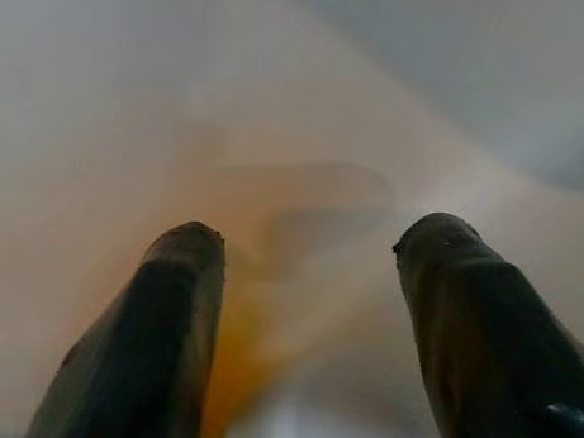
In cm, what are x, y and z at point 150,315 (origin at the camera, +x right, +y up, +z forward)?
(-1.8, -1.3, 6.6)

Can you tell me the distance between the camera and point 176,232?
0.312ft

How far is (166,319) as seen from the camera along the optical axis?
6.6 cm

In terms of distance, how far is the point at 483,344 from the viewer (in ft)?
0.219

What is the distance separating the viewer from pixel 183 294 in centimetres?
7.0

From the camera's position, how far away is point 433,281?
0.083 metres

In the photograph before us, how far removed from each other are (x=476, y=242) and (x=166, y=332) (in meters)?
0.056

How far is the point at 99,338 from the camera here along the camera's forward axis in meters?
0.064

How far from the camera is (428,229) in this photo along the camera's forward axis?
0.098m

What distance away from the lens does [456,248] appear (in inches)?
3.39

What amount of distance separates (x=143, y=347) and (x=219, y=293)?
0.094ft

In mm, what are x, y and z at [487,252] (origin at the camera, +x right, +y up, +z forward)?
(32, -5, 85)

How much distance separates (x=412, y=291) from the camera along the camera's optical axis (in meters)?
0.093

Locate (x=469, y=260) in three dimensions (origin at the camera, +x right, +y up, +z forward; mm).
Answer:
(27, -6, 81)
